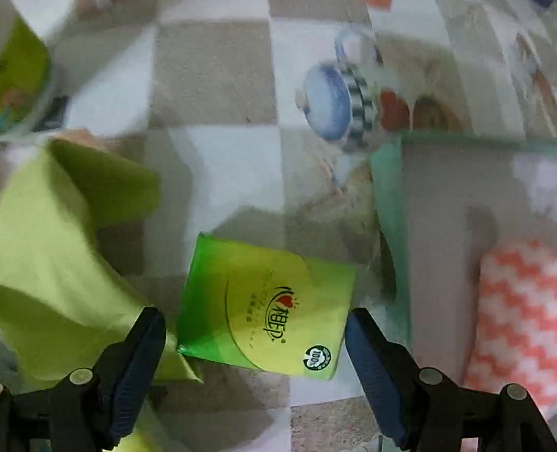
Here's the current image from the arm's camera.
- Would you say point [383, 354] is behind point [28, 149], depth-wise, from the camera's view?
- No
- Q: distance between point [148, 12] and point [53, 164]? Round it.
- Around 0.11 metres.
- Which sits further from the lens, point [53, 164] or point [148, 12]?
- It's point [148, 12].
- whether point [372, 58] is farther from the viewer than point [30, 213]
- Yes
